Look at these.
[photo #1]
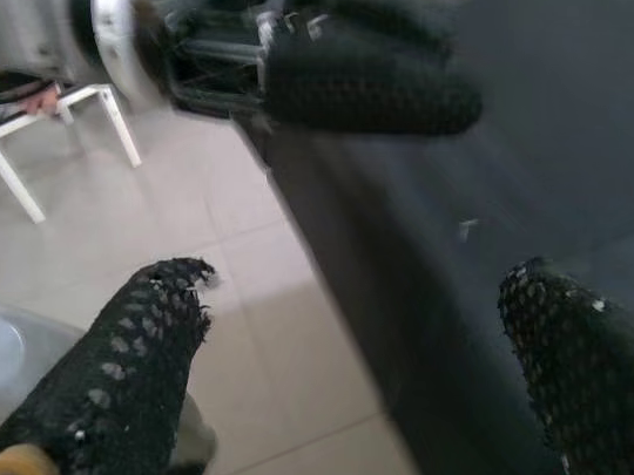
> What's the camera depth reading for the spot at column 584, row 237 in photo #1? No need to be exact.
24 cm
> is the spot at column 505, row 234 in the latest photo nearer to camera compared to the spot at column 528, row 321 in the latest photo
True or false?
false
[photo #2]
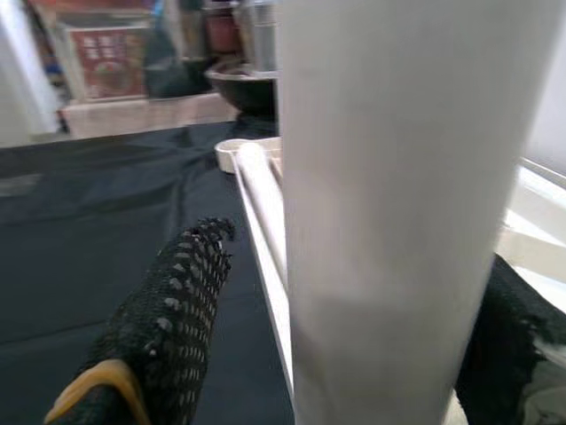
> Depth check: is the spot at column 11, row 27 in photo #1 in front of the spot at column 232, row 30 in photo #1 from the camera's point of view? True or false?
false
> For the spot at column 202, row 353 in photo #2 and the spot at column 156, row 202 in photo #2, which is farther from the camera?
the spot at column 156, row 202 in photo #2
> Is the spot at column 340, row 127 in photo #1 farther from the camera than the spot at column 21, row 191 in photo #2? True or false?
false
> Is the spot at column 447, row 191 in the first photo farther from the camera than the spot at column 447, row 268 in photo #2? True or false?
true
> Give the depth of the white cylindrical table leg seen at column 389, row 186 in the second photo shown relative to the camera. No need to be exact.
5 cm
